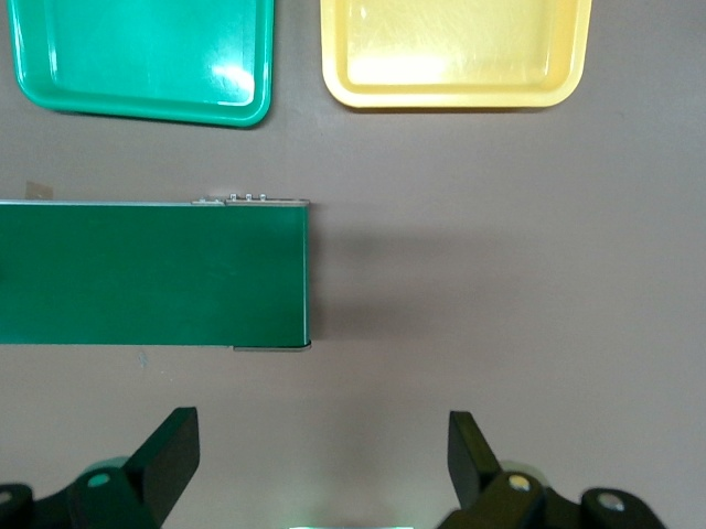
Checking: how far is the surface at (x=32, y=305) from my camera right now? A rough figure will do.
about 437 millimetres

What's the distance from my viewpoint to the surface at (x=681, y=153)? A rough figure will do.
about 479 millimetres

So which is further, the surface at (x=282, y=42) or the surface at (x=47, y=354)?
the surface at (x=47, y=354)

